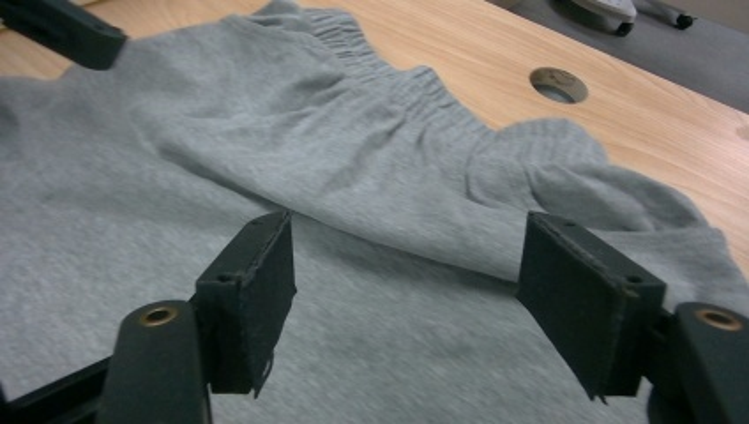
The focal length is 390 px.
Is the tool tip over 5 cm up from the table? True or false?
true
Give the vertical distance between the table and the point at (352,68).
2.0 cm
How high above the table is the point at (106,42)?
8.1 cm
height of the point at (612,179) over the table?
4.3 cm
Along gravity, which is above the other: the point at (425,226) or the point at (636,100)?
the point at (425,226)
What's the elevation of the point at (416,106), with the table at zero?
2.4 cm
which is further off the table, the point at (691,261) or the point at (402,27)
the point at (691,261)
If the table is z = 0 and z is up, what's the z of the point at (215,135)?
1.9 cm
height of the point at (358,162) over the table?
2.6 cm
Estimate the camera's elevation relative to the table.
18.3 cm
